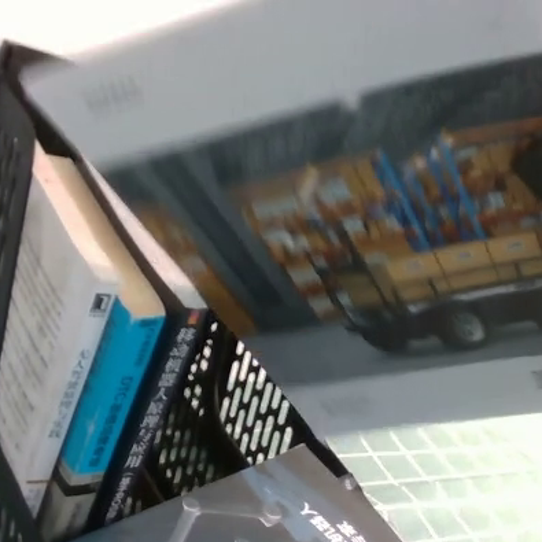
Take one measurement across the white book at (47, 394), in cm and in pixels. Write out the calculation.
Real size ≈ 16.2 cm
Endpoints: (28, 506), (79, 208)
Size in pixels = √((79 - 28)² + (506 - 208)²) = 302 px
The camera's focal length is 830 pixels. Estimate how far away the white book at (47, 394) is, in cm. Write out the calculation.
Distance = focal length · real size / size in pixels = 830 · 16.2 / 302 = 44.5 cm
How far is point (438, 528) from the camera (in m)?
0.77
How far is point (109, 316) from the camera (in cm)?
40.9
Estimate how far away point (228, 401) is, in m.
0.67
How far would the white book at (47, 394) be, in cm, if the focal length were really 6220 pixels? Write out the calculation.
Distance = focal length · real size / size in pixels = 6220 · 16.2 / 302 = 333.7 cm
